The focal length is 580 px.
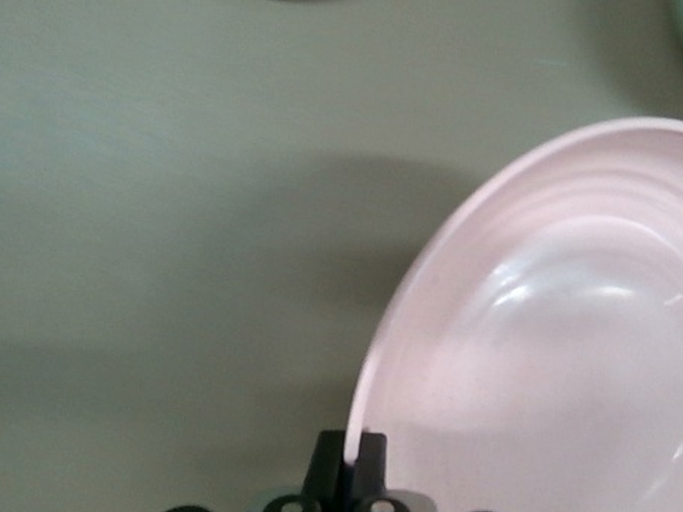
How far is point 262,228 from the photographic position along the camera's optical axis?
285mm

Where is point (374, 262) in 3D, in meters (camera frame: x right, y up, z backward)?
(0.017, -0.003, -0.289)

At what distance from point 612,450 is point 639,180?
9.3 centimetres

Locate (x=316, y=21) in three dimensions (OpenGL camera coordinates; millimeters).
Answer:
(-12, 111, -277)

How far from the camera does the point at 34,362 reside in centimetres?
28.7

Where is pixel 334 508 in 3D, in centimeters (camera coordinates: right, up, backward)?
(-0.2, -5.8, -13.1)

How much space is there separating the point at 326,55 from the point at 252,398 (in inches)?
6.77

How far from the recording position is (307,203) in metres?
0.28

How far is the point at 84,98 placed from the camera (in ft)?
0.91

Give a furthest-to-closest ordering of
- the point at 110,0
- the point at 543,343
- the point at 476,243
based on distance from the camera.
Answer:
the point at 110,0 → the point at 543,343 → the point at 476,243

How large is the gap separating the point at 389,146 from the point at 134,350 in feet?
0.52

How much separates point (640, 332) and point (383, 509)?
0.12 metres

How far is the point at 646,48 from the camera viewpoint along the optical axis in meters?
0.28

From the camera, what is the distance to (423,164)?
0.936 ft

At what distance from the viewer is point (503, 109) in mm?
284

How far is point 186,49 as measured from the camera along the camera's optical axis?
27.6 centimetres

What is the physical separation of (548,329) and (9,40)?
264mm

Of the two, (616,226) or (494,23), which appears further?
(494,23)

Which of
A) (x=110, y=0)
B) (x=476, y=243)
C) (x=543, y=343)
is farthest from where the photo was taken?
(x=110, y=0)

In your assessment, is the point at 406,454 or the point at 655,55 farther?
the point at 655,55

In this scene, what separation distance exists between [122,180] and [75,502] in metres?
0.16

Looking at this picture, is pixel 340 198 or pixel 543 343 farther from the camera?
pixel 340 198

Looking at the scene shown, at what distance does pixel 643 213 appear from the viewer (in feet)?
0.56
